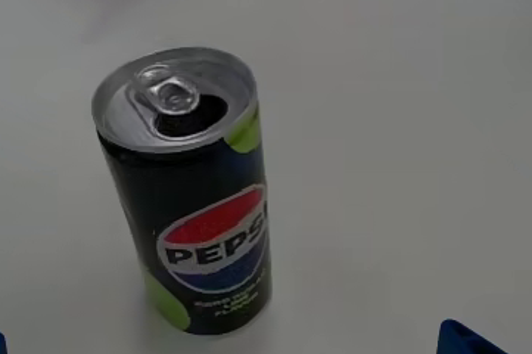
How far off is the can located at column 184, row 151 from whoever took this picture?
16.3 cm.
Hey, how wide's the can located at column 184, row 151?
4.7 cm.
How long is the can located at column 184, row 151 in reality?
11.0 cm.
